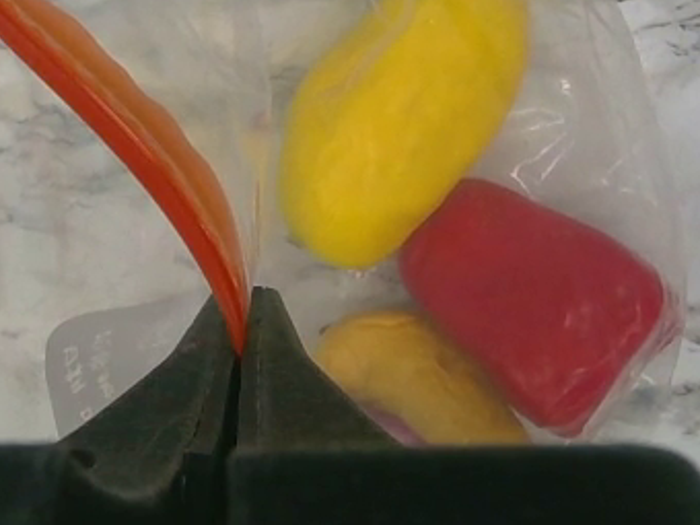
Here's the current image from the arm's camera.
Prompt: gripper aperture needed for the glossy red fruit, in centimeters?
Response: 8.0 cm

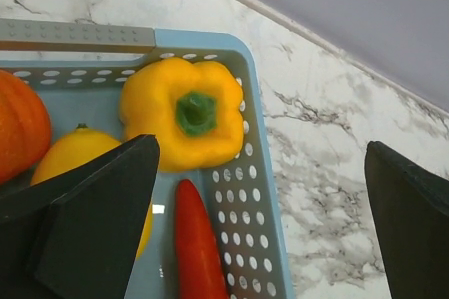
Prompt: gripper aperture needed for the yellow pepper, in centimeters?
Response: 7.2 cm

